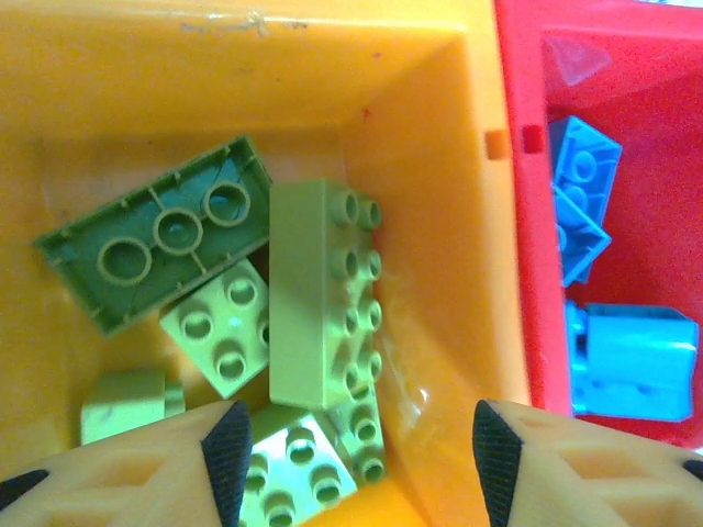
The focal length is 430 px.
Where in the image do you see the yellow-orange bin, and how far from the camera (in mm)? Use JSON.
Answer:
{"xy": [439, 220], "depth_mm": 111}

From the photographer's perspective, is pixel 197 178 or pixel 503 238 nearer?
pixel 503 238

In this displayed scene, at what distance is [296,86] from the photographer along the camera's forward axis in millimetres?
110

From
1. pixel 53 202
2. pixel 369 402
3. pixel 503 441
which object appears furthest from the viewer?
pixel 369 402

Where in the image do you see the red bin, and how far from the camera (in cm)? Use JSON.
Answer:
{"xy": [527, 275], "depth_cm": 10.1}

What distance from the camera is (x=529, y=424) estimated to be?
0.251ft

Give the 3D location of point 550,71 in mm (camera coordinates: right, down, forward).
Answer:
(61, -60, 132)

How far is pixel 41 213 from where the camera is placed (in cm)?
11.8

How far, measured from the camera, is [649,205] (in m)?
0.178

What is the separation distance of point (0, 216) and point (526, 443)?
117 mm

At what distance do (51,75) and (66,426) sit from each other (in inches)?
3.43

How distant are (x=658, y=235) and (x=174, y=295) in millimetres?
188

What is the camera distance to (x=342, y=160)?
0.516 ft

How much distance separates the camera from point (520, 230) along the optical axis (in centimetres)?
10.0

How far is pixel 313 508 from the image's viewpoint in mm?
131

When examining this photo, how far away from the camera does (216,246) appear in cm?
12.7

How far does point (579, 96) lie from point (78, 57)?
16.8 cm

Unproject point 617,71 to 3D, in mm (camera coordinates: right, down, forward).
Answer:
(88, -64, 141)
